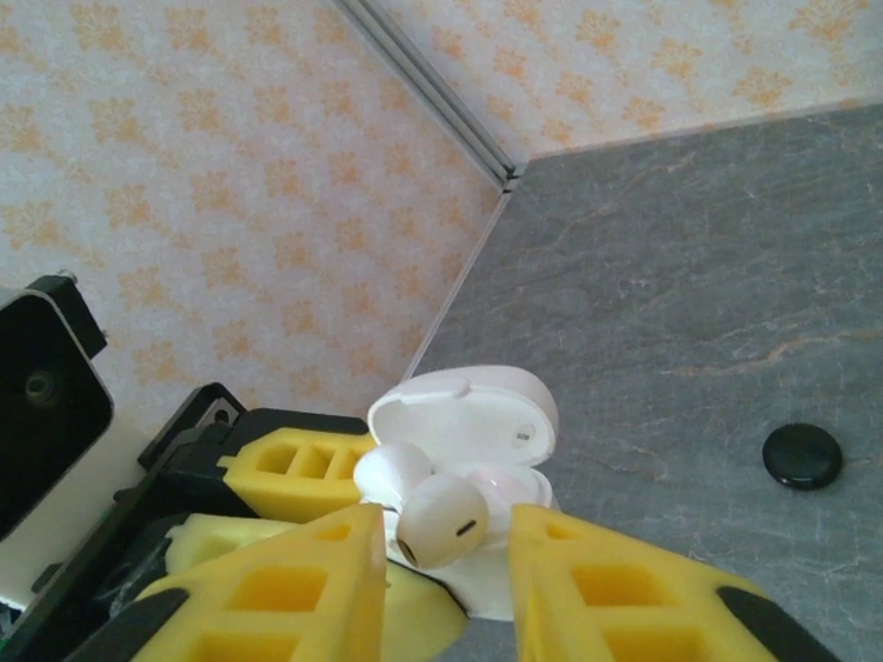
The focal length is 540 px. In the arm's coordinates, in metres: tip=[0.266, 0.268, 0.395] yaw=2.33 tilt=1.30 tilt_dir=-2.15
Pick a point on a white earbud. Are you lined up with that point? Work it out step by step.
White earbud: pixel (391, 469)
Spot straight below the gripper: below the picture
Gap right in the picture ~ -0.015 m
Gap up in the picture ~ 0.016 m
Picture right, in the arm's axes = (cos(yaw), sin(yaw)) = (cos(2.33), sin(2.33)) = (-0.688, 0.725)
Picture up, in the arm's axes = (-sin(yaw), cos(yaw)) = (-0.725, -0.688)
Move = gap right * picture right + gap up * picture up = -0.015 * (-0.688, 0.725) + 0.016 * (-0.725, -0.688) = (-0.001, -0.022) m
Target = tip + move = (0.266, 0.268) + (-0.001, -0.022) = (0.265, 0.246) m
Distance to move = sqrt((-0.001)**2 + (-0.022)**2) = 0.022 m
Lined up (within 0.02 m)? 0.022 >= 0.02, so no
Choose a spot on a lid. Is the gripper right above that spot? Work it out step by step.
Lid: pixel (479, 413)
Spot straight below the gripper: below the picture
Gap right in the picture ~ 0.002 m
Gap up in the picture ~ 0.027 m
Picture right, in the arm's axes = (cos(yaw), sin(yaw)) = (cos(2.33), sin(2.33)) = (-0.688, 0.725)
Picture up, in the arm's axes = (-sin(yaw), cos(yaw)) = (-0.725, -0.688)
Move = gap right * picture right + gap up * picture up = 0.002 * (-0.688, 0.725) + 0.027 * (-0.725, -0.688) = (-0.021, -0.017) m
Target = tip + move = (0.266, 0.268) + (-0.021, -0.017) = (0.245, 0.251) m
Distance to move = sqrt((-0.021)**2 + (-0.017)**2) = 0.027 m
Lined up (within 0.02 m)? 0.027 >= 0.02, so no
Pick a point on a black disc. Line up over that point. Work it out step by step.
Black disc: pixel (802, 455)
Spot straight below the gripper: below the picture
Gap right in the picture ~ 0.033 m
Gap up in the picture ~ 0.160 m
Picture right, in the arm's axes = (cos(yaw), sin(yaw)) = (cos(2.33), sin(2.33)) = (-0.688, 0.725)
Picture up, in the arm's axes = (-sin(yaw), cos(yaw)) = (-0.725, -0.688)
Move = gap right * picture right + gap up * picture up = 0.033 * (-0.688, 0.725) + 0.160 * (-0.725, -0.688) = (-0.139, -0.086) m
Target = tip + move = (0.266, 0.268) + (-0.139, -0.086) = (0.127, 0.182) m
Distance to move = sqrt((-0.139)**2 + (-0.086)**2) = 0.163 m
Already lined up (within 0.02 m)? 0.163 >= 0.02, so no
